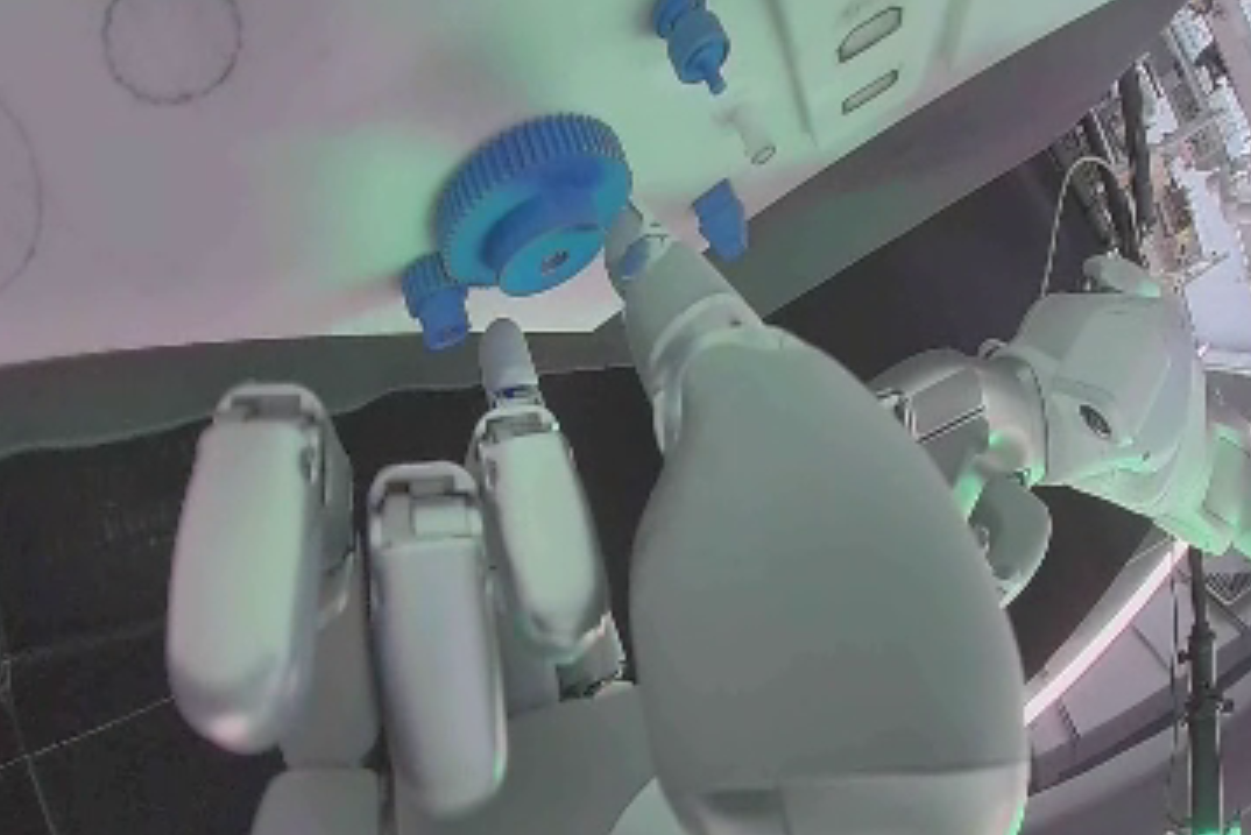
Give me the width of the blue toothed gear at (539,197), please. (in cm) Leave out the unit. 5.6
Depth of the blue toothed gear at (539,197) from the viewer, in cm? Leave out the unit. 11.9
